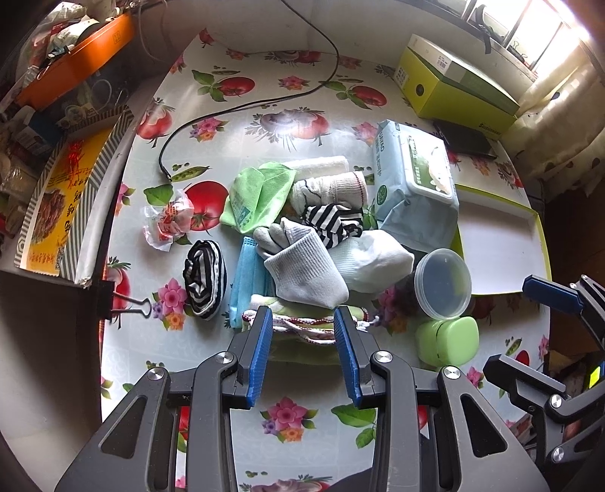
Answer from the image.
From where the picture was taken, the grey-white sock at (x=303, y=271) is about 187 mm away.
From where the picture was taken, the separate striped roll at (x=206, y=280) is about 209 mm away.
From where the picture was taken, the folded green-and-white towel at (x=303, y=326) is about 188 mm away.
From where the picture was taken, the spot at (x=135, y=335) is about 211 mm away.
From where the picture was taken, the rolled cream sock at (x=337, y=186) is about 224 mm away.
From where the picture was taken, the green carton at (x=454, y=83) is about 254 mm away.
